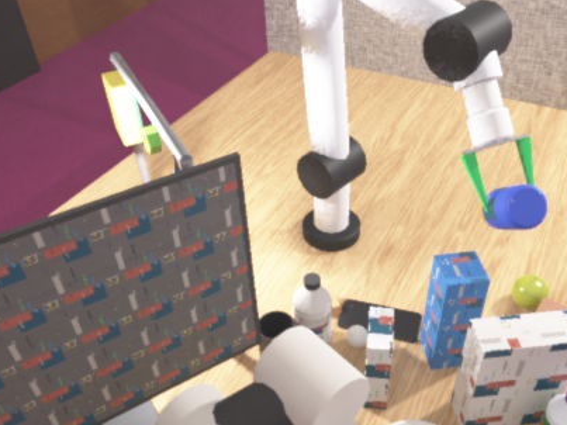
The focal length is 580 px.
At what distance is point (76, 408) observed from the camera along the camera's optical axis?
31.18 inches

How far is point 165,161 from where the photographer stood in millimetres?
1565

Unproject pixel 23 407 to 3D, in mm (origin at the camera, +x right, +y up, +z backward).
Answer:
(-329, -248, -741)

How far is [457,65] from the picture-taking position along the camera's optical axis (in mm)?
891

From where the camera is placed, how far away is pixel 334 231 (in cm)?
124.6

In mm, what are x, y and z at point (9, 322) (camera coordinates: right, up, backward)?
(-308, -125, -666)

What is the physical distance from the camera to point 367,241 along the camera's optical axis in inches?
50.08

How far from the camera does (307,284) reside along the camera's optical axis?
950 millimetres

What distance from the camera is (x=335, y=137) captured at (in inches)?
43.64

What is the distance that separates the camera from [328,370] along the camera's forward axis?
2.128 feet

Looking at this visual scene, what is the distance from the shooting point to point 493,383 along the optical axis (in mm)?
817

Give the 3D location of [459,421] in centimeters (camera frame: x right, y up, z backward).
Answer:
(28.5, -33.8, -90.1)

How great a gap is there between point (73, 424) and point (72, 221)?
1.092ft
